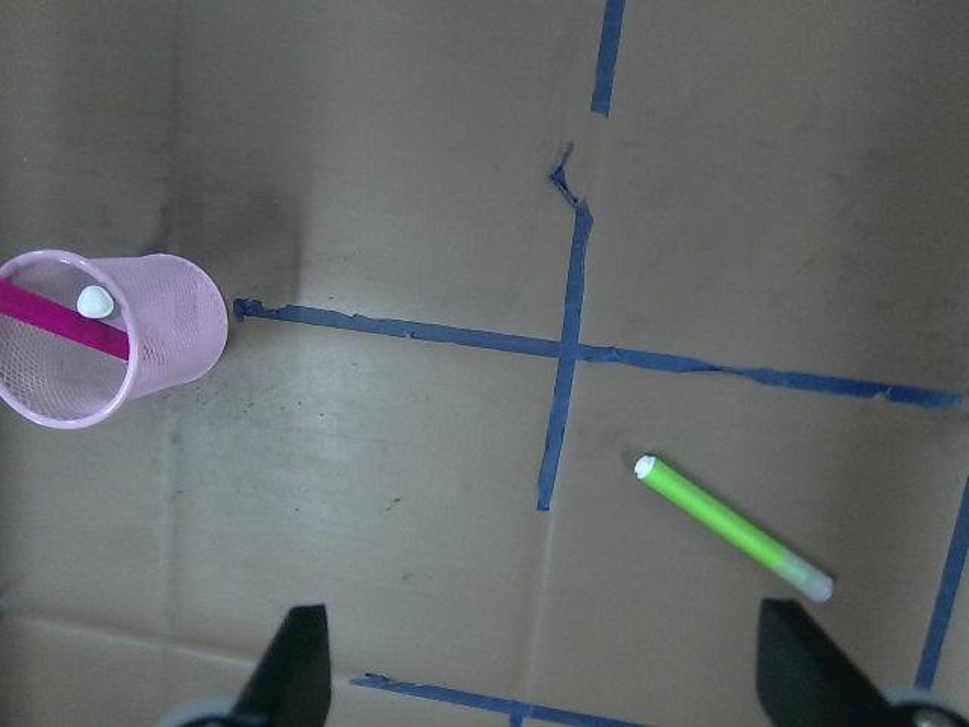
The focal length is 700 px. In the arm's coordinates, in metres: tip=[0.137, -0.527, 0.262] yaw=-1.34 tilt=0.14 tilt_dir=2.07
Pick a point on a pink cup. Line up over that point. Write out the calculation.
Pink cup: pixel (65, 385)
Going straight down, the gripper lands at: (568, 404)
Offset right in the image ≈ -0.273 m
Offset up in the image ≈ 0.020 m
Image right, in the arm's axes = (cos(yaw), sin(yaw)) = (cos(-1.34), sin(-1.34)) = (0.229, -0.973)
Image up, in the arm's axes = (-sin(yaw), cos(yaw)) = (0.973, 0.229)
Move = offset right * image right + offset up * image up = -0.273 * (0.229, -0.973) + 0.020 * (0.973, 0.229) = (-0.043, 0.270) m
New position = tip + move = (0.137, -0.527) + (-0.043, 0.270) = (0.094, -0.257) m
Length of the move = sqrt((-0.043)^2 + 0.270^2) = 0.273 m
Already lined up (within 0.02 m)? 0.273 >= 0.02, so no
